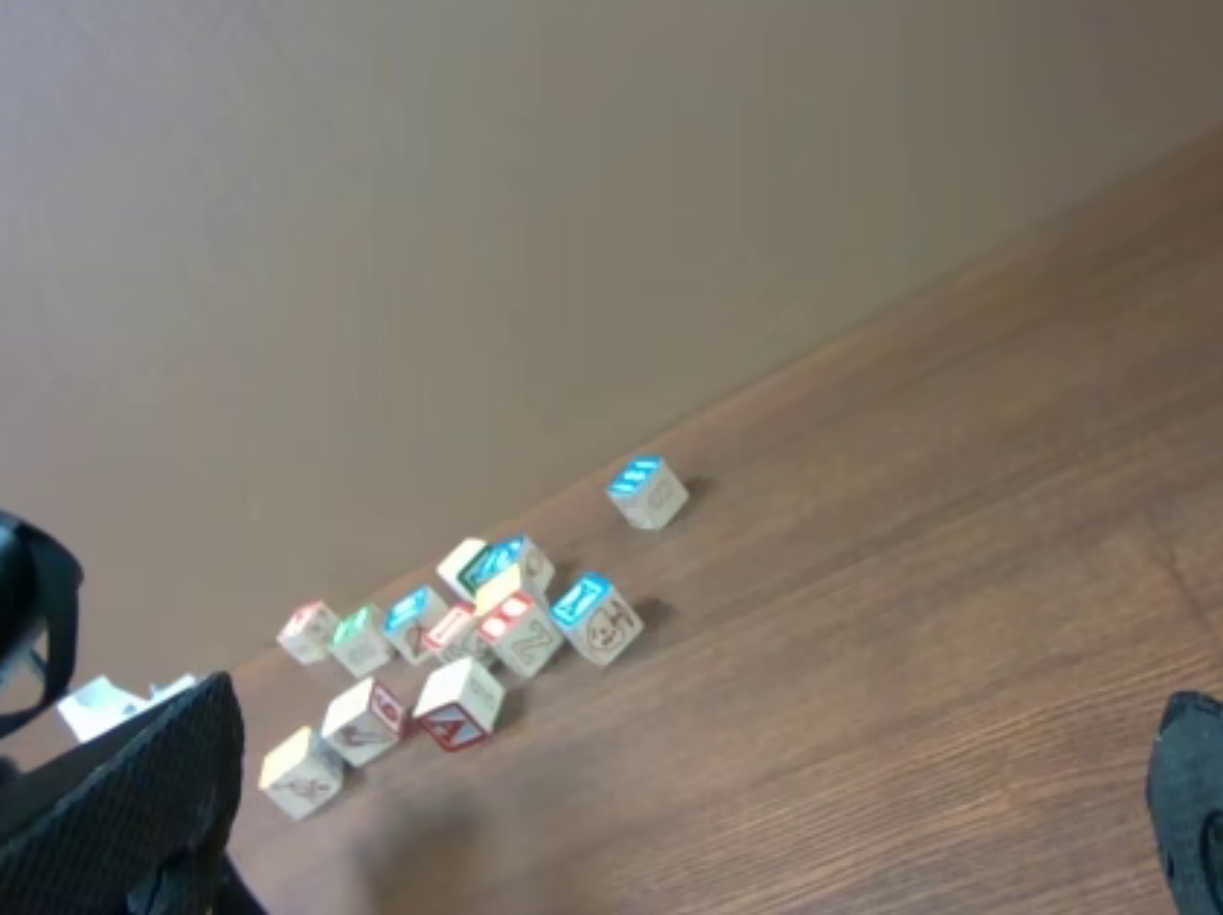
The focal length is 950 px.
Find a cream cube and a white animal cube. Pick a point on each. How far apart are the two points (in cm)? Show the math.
Cream cube: at (367, 721), depth ≈ 51.3 cm
White animal cube: at (303, 771), depth ≈ 50.5 cm
Difference across the image ≈ 4.0 cm
Depth difference = 51.3 − 50.5 = 0.8 cm
Total distance = √(difference across the image² + depth difference²) = √(4.0² + 0.8²) = 4.1 cm
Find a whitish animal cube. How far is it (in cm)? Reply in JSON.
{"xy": [643, 492], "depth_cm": 54.5}
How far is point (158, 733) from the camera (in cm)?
8.1
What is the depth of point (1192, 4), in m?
0.536
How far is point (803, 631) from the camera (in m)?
0.403
